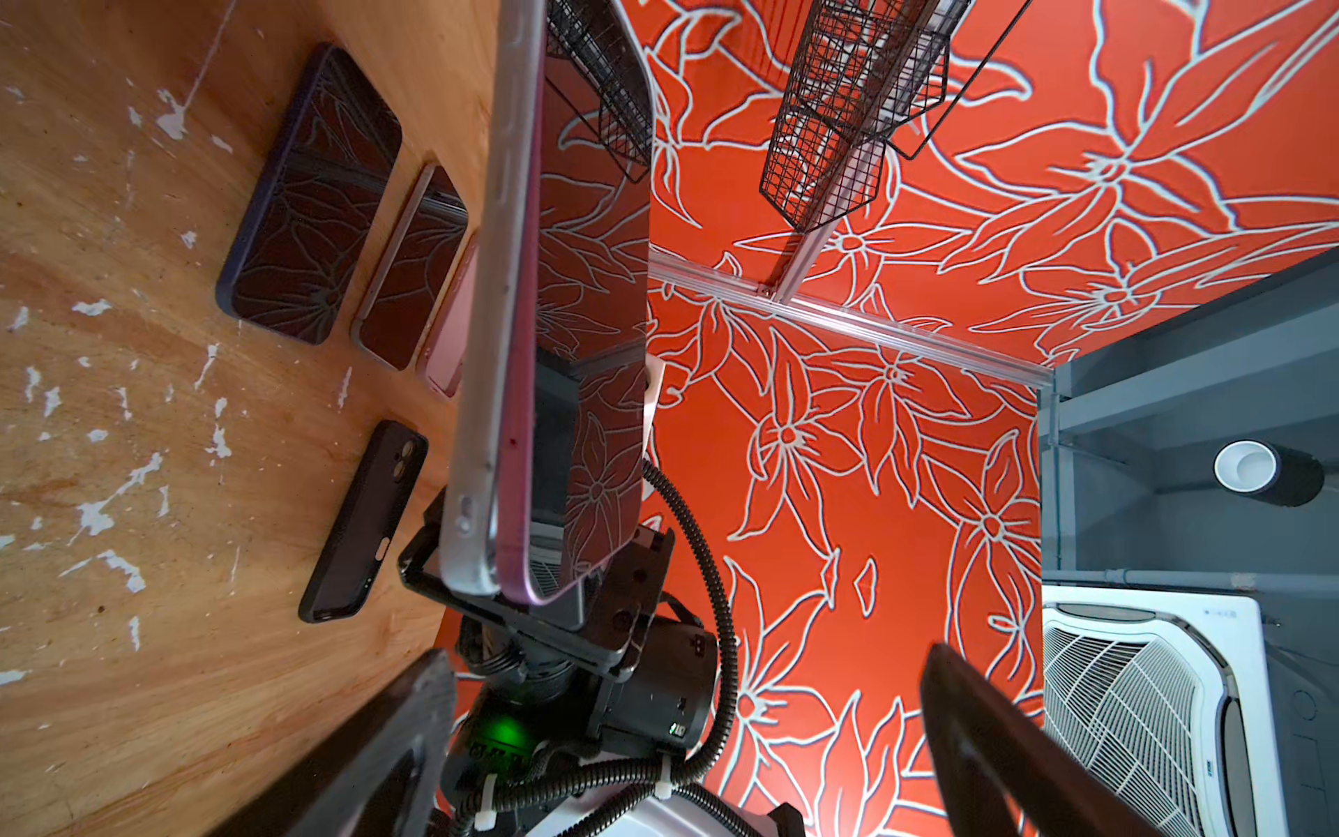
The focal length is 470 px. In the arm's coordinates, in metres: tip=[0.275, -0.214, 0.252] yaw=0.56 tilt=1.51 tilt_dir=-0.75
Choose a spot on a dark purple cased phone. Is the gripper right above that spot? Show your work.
Dark purple cased phone: at (312, 195)
Spot straight below the gripper: left of the picture
Error right in the picture: about 0.074 m
Error up in the picture: about -0.195 m
Picture right, in the arm's axes = (cos(yaw), sin(yaw)) = (cos(0.56), sin(0.56)) = (0.847, 0.531)
Picture up, in the arm's axes = (-sin(yaw), cos(yaw)) = (-0.531, 0.847)
Move = error right * picture right + error up * picture up = 0.074 * (0.847, 0.531) + (-0.195) * (-0.531, 0.847) = (0.166, -0.126) m
New position = tip + move = (0.275, -0.214) + (0.166, -0.126) = (0.441, -0.340) m
Distance to move = sqrt(0.166^2 + (-0.126)^2) = 0.208 m
Lined up (within 0.02 m)? 0.208 >= 0.02, so no
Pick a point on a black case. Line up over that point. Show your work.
Black case: at (361, 522)
Spot straight below the gripper: left of the picture
Error right in the picture: about -0.151 m, after correcting for the viewing angle (in raw pixels, the point is right of the landing spot)
Error up in the picture: about -0.277 m
Picture right, in the arm's axes = (cos(yaw), sin(yaw)) = (cos(0.56), sin(0.56)) = (0.847, 0.531)
Picture up, in the arm's axes = (-sin(yaw), cos(yaw)) = (-0.531, 0.847)
Move = error right * picture right + error up * picture up = -0.151 * (0.847, 0.531) + (-0.277) * (-0.531, 0.847) = (0.019, -0.315) m
New position = tip + move = (0.275, -0.214) + (0.019, -0.315) = (0.294, -0.529) m
Distance to move = sqrt(0.019^2 + (-0.315)^2) = 0.316 m
Lined up to begin with (within 0.02 m)? 0.316 >= 0.02, so no
